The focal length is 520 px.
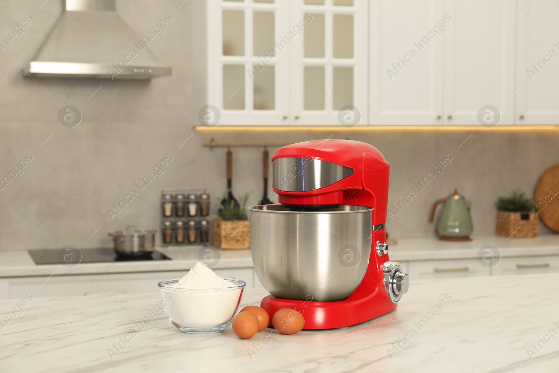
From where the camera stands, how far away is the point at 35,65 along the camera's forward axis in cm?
237

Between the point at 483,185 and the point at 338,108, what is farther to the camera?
the point at 483,185

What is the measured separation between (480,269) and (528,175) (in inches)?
38.2

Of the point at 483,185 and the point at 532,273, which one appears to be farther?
the point at 483,185

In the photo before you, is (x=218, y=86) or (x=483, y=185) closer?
(x=218, y=86)

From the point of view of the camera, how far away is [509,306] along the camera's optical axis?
115 centimetres

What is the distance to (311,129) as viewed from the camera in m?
2.95

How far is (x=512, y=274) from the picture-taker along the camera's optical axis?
267cm

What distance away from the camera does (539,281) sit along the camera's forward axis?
141 cm

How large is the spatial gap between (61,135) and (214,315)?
211cm

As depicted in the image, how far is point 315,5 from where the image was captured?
2.63 metres

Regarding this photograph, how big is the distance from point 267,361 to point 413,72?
7.30ft

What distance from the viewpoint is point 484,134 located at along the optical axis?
3203 mm

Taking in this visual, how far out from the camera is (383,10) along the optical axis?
2.68 m

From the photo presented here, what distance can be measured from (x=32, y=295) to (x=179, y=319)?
1542mm

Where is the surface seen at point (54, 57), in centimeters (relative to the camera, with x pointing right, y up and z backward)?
(-104, 59, -241)

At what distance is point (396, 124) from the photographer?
2713 mm

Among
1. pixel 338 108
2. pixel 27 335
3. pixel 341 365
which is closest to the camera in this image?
pixel 341 365

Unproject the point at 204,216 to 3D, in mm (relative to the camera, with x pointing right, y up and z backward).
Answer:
(-405, -163, -2852)

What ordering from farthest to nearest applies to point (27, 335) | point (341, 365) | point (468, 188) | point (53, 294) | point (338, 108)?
1. point (468, 188)
2. point (338, 108)
3. point (53, 294)
4. point (27, 335)
5. point (341, 365)

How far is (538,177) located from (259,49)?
1.96 metres

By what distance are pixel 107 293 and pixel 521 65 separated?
7.85ft

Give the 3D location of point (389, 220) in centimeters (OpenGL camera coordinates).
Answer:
(65, -20, -311)
